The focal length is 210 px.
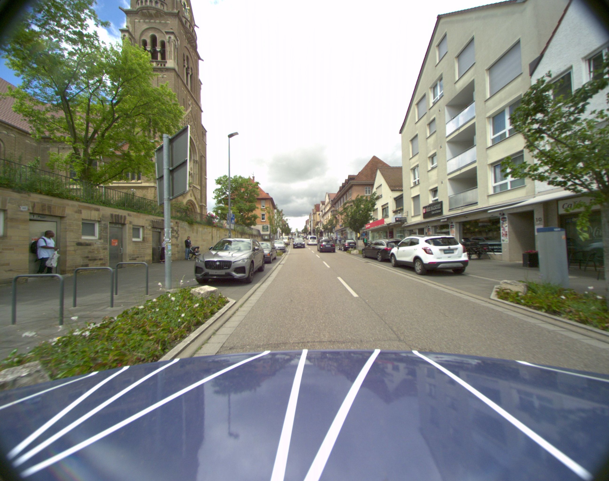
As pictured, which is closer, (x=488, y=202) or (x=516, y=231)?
(x=516, y=231)

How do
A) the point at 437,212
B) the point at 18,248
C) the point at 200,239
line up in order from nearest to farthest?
1. the point at 18,248
2. the point at 437,212
3. the point at 200,239

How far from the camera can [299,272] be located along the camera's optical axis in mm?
10733

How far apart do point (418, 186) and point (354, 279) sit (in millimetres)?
15090

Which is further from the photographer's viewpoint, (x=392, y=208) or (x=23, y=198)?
(x=392, y=208)

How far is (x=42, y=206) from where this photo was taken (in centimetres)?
790

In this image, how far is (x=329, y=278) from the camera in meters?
8.62

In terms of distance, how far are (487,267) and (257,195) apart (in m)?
41.8

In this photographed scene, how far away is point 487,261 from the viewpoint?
11.6m

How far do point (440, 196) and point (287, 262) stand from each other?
1259 centimetres

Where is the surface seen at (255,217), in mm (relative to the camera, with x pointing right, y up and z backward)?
(-10017, 5041, -43173)

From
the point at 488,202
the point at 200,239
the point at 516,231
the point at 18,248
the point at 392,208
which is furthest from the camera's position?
the point at 392,208

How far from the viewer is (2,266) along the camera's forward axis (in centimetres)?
690

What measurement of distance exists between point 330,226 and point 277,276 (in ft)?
93.2

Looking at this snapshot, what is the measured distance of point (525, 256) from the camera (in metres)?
9.40

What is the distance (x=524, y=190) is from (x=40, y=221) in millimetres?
20703

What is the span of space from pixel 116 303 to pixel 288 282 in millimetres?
5204

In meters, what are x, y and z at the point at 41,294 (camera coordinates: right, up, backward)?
(-8.05, -1.57, -6.50)

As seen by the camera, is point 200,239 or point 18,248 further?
point 200,239

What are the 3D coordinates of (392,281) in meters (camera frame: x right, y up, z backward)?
(3.18, -1.41, -7.88)

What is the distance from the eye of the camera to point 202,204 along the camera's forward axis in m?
32.1

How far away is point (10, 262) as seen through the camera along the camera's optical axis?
7096 millimetres

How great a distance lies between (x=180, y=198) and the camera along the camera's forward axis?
6112 mm
